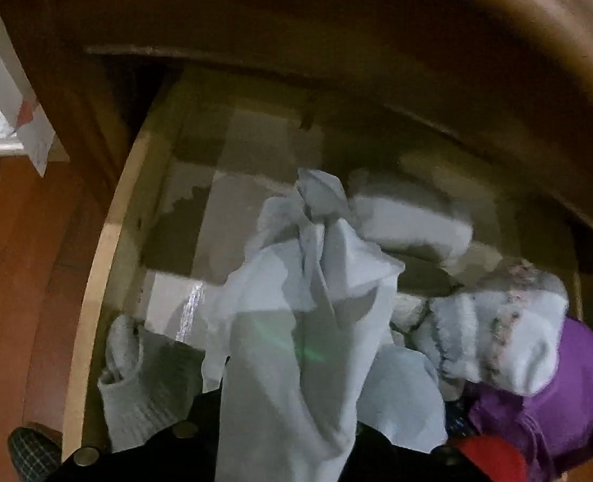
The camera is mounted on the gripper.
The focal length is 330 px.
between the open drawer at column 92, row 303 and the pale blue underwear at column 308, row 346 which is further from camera I think the open drawer.
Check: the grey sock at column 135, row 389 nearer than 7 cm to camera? No
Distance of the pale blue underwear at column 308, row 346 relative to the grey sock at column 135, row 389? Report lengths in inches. They're about 3.3 in apart.
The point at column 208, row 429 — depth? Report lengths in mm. Close to 77 mm.
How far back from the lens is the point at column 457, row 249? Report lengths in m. It's 0.219 m away.
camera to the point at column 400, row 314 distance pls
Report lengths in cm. Close to 18.6 cm.
